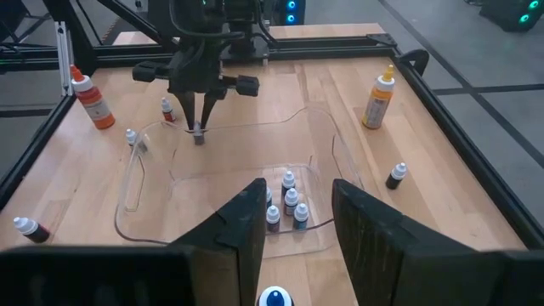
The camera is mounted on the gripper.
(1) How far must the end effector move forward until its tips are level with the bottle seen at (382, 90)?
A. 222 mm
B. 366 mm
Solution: B.
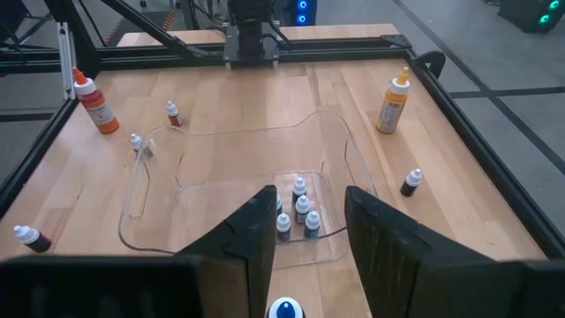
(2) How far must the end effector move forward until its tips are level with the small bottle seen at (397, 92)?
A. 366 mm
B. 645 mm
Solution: A.
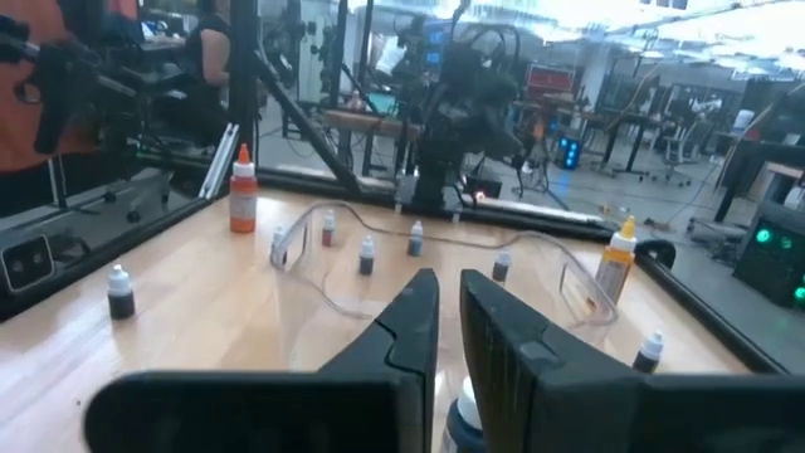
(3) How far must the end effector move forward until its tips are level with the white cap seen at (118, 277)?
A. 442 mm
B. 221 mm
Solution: B.
